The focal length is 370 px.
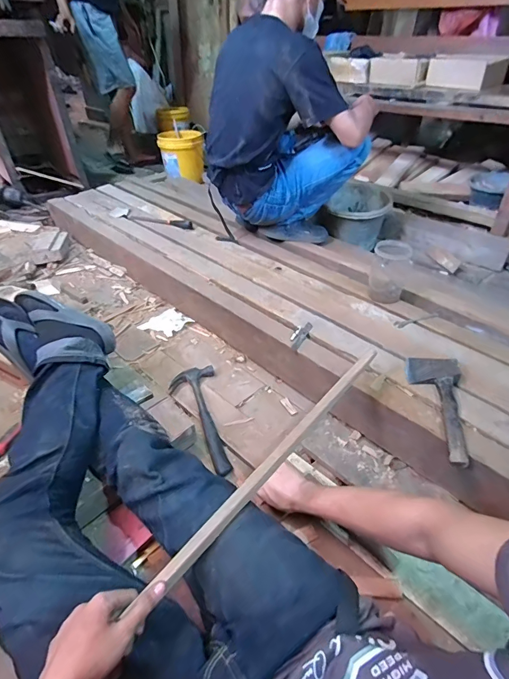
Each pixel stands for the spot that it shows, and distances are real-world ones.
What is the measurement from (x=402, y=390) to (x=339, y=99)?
89.5 cm

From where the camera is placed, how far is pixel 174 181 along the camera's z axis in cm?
251.1

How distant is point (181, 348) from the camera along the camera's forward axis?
1160 mm

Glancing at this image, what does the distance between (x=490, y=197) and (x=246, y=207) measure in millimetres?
1315

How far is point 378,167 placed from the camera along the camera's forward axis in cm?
233.6

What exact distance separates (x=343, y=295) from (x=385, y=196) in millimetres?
717

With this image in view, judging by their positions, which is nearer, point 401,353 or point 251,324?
point 401,353

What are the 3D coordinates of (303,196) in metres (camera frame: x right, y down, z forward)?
(0.174, -0.509, 1.322)

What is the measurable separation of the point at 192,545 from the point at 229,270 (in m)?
0.945

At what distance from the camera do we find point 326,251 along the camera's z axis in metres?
1.394

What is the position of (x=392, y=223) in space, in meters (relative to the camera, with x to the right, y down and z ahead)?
(0.620, -0.521, 1.656)

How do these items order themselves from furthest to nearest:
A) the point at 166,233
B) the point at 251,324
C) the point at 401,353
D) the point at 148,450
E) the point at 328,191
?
the point at 166,233, the point at 328,191, the point at 251,324, the point at 401,353, the point at 148,450

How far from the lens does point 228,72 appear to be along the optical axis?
3.797ft

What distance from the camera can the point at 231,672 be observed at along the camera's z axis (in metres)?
0.386

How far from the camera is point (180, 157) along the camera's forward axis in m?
2.504

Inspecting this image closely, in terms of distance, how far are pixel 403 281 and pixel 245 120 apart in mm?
691

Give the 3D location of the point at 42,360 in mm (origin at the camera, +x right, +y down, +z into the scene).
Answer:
(-442, 44, 806)

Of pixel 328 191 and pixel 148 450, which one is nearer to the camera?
pixel 148 450

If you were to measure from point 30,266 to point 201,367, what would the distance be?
3.321 ft

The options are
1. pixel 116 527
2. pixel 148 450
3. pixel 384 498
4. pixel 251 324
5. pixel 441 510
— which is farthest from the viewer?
pixel 251 324

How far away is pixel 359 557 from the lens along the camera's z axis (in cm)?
67.5

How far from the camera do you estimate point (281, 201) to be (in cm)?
131.3

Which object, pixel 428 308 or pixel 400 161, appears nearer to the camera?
pixel 428 308
